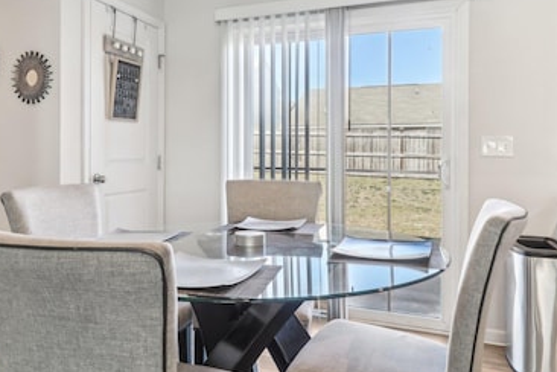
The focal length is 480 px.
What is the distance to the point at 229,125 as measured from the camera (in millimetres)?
3484

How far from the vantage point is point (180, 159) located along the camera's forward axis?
368 centimetres

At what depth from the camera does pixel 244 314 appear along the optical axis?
161 centimetres

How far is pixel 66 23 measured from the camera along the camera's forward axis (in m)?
2.67

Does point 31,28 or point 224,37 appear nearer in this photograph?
point 31,28

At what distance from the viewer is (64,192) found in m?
2.08

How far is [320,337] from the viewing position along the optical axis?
166 centimetres

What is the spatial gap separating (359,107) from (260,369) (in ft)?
5.74

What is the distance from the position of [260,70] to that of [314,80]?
0.40m

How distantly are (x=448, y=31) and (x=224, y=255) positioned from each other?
2215mm

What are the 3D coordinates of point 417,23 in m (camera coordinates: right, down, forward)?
(0.90, -1.05, 3.08)

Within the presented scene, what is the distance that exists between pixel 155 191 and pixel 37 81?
1240mm

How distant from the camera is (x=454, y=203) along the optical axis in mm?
3091

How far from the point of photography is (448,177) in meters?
3.11

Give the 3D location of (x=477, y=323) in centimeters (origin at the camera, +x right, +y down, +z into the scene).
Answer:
(50, 35, 127)

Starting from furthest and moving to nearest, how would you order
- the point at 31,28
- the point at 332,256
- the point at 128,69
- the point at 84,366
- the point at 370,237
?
the point at 128,69 > the point at 31,28 > the point at 370,237 > the point at 332,256 > the point at 84,366

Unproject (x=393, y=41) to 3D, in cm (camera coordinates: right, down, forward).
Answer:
(75, -95, 315)

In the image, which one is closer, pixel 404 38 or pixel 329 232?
pixel 329 232

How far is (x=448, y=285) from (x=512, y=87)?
1.30m

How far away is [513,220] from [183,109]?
2847mm

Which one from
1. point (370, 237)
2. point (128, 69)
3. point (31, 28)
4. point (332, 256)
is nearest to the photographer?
point (332, 256)

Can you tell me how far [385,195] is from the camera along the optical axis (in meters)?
3.22

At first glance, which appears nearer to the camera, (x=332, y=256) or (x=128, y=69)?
(x=332, y=256)
